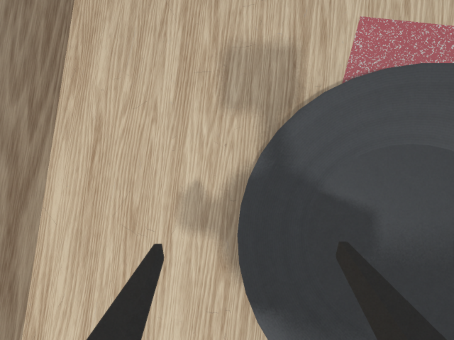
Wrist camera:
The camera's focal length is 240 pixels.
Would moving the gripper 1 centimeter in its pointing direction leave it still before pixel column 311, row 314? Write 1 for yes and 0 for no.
1
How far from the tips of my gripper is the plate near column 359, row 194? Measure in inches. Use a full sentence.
Measured at the fingertips, my distance to the plate near column 359, row 194 is 4.2 inches.
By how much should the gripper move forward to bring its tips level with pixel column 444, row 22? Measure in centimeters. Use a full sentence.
Moving straight along its axis, the tool tip reaches the level of pixel column 444, row 22 after 11.5 centimeters.
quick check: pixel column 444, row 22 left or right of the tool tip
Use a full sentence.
To center on pixel column 444, row 22, the arm must translate right.
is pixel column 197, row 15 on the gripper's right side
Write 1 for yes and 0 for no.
0
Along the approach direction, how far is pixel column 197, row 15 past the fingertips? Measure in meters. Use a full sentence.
Depth-wise, along the approach, pixel column 197, row 15 lies in front of the fingers by 0.169 meters.
